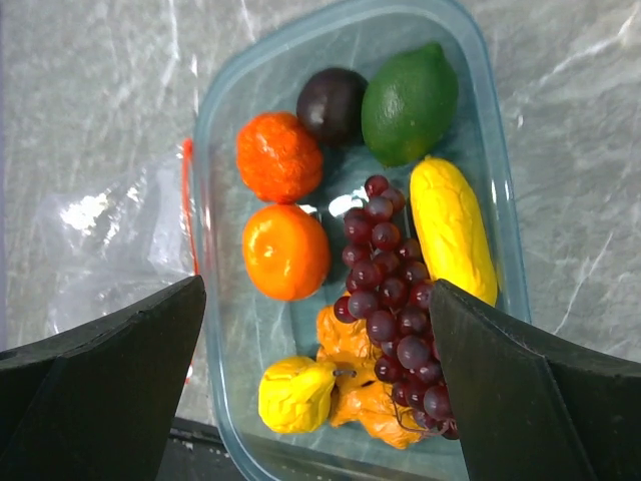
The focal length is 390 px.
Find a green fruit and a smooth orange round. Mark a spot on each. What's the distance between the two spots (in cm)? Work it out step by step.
Green fruit: at (411, 99), depth ≈ 26.4 cm
Smooth orange round: at (285, 245), depth ≈ 31.7 cm
Offset across the image ≈ 13.3 cm
Depth offset = 31.7 − 26.4 = 5.3 cm
Straight-line distance = √(offset across the image² + depth offset²) = √(13.3² + 5.3²) = 14.3 cm
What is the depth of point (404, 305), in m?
0.264
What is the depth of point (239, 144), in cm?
34.0
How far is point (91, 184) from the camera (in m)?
0.565
